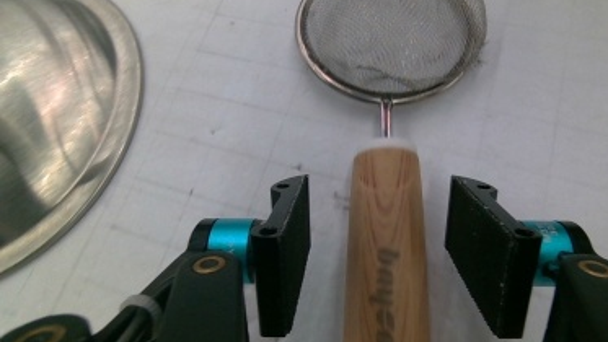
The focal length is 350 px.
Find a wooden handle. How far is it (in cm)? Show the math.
Location: (387, 311)
Endpoints: (348, 264), (426, 264)
Size in the image = 426 - 348 = 78 px
Physical size ≈ 2.1 cm
Distance = focal length × physical size / size in the image = 350 × 2.1 / 78 = 9.4 cm
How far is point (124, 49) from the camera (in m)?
0.15
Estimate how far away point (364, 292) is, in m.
0.09
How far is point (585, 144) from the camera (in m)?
0.12
